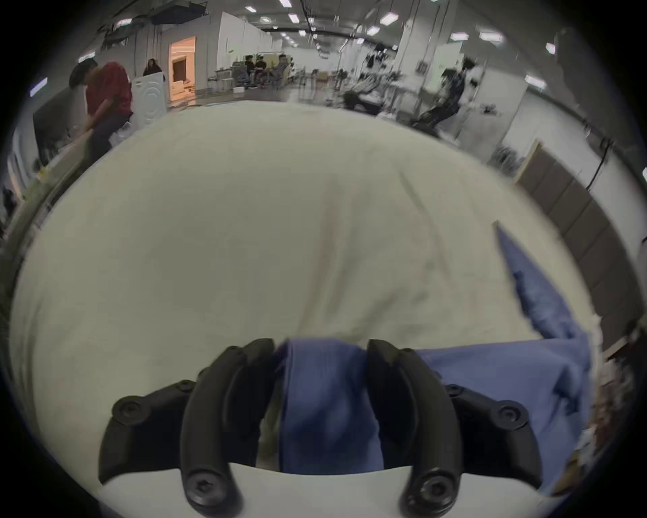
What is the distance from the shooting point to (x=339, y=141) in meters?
0.30

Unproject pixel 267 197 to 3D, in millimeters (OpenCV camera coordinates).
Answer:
(-55, -62, 176)

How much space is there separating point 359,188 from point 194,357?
8.66 inches

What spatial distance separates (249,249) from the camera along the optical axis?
0.450 ft

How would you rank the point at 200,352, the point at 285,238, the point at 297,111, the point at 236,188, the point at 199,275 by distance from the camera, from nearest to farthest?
the point at 200,352 → the point at 199,275 → the point at 285,238 → the point at 236,188 → the point at 297,111

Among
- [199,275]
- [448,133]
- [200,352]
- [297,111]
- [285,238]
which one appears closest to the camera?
[200,352]

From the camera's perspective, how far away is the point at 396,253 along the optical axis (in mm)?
156

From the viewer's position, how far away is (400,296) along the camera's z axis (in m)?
0.13

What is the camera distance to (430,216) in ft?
0.66

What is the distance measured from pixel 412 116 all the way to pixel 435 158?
226.6cm

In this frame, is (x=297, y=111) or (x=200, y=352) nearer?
(x=200, y=352)

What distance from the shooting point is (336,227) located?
0.533 feet

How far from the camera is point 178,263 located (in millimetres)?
120

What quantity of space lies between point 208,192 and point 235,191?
3.2cm

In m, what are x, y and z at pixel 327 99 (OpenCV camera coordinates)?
(0.064, -3.182, 2.932)

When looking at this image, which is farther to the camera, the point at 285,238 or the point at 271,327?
the point at 285,238

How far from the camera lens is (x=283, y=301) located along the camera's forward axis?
11.8 centimetres

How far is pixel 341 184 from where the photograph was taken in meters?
0.21

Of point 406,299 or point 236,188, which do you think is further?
point 236,188

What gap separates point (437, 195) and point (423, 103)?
8.558 feet

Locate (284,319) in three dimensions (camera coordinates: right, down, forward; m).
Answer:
(-0.024, 0.037, 0.112)

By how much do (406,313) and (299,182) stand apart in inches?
6.55

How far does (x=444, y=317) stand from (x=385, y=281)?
5.8 centimetres
